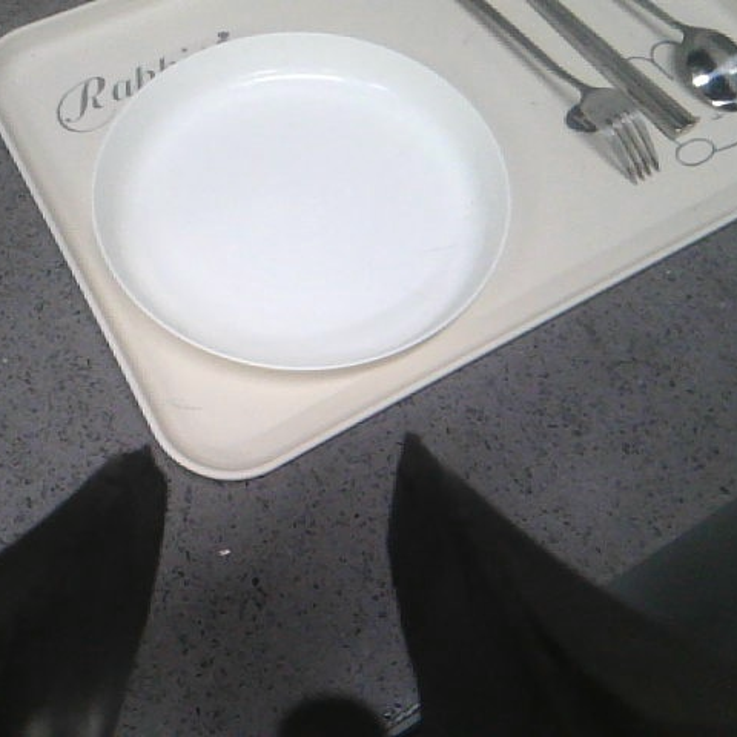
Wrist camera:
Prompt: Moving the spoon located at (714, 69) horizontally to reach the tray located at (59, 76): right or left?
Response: left

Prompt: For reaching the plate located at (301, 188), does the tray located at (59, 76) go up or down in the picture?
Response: down

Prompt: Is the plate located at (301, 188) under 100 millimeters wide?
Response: no

